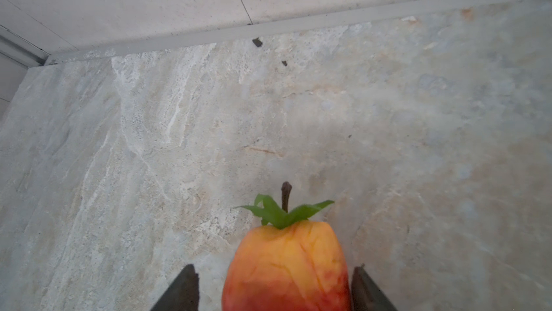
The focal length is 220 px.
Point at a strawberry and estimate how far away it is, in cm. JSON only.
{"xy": [286, 276], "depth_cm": 8.4}
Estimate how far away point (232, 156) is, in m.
0.17
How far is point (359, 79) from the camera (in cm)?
15.2
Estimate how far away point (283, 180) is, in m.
0.15
